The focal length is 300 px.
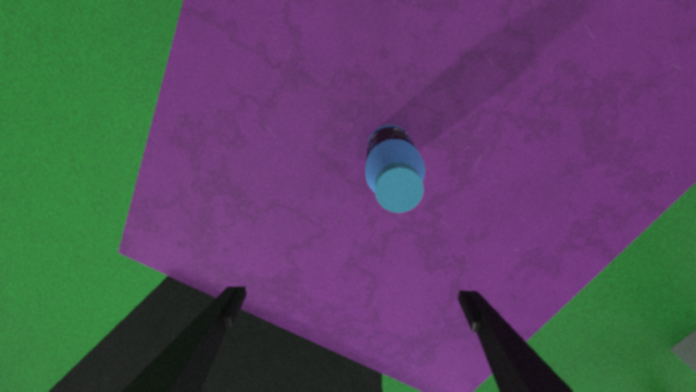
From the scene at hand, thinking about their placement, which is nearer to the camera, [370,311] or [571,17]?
[571,17]

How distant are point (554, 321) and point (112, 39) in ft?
6.78

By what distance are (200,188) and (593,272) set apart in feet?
1.50

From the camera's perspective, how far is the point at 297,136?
0.31 m

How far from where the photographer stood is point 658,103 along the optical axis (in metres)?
0.28

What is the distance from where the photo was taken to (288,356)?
0.64 meters

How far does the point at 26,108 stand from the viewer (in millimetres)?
1160

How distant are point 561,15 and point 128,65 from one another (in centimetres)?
129.9

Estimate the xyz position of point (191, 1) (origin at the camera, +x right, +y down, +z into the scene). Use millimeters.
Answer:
(-143, -177, 275)

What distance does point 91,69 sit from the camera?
1.09m

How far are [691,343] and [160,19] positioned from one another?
242.9 cm

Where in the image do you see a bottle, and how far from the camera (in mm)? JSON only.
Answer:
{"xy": [397, 175], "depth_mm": 185}

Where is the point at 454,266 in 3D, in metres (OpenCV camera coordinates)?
(0.125, 0.083, 0.355)

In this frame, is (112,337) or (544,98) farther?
(112,337)

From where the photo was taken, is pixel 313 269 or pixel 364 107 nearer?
pixel 364 107

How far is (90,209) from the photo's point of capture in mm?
1306

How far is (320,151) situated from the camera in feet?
1.04

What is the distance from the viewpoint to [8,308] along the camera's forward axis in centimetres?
156.8
